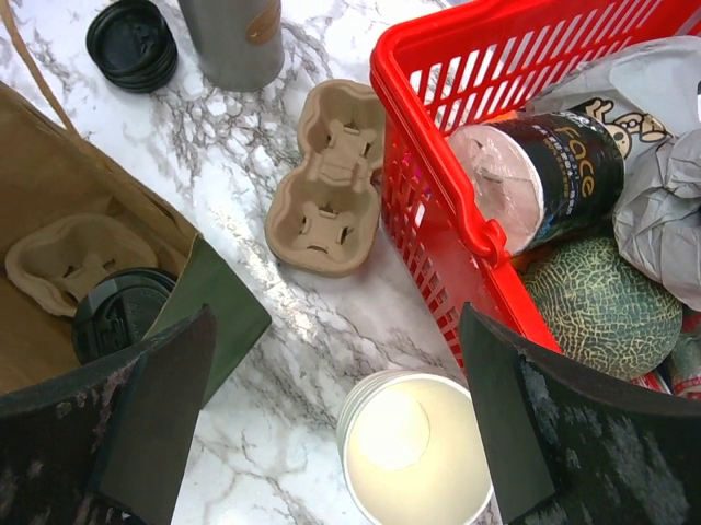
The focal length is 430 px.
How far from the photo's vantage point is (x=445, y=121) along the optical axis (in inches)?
14.30

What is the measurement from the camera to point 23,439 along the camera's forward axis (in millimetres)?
63

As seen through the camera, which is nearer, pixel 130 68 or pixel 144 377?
pixel 144 377

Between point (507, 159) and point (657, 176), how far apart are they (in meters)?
0.100

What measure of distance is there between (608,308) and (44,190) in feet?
1.529

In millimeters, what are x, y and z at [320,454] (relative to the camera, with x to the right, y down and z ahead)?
(-32, 184, 415)

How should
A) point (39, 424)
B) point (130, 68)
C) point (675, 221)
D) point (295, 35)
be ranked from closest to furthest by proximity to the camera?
1. point (39, 424)
2. point (675, 221)
3. point (130, 68)
4. point (295, 35)

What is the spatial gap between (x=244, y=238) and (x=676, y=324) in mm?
397

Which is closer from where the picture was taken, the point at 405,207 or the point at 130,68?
the point at 405,207

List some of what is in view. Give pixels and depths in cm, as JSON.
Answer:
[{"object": "lidded coffee", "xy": [115, 312], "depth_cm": 30.2}]

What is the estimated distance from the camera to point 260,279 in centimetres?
45.9

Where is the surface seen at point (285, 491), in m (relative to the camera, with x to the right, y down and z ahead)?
(-0.064, 0.214, 0.403)

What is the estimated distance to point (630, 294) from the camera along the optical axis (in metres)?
0.308

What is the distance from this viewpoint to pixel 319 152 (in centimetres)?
46.1

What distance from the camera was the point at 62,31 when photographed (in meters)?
0.524

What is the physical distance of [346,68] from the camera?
1.786 ft

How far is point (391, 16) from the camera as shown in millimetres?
575

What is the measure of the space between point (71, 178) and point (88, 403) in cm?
38.0
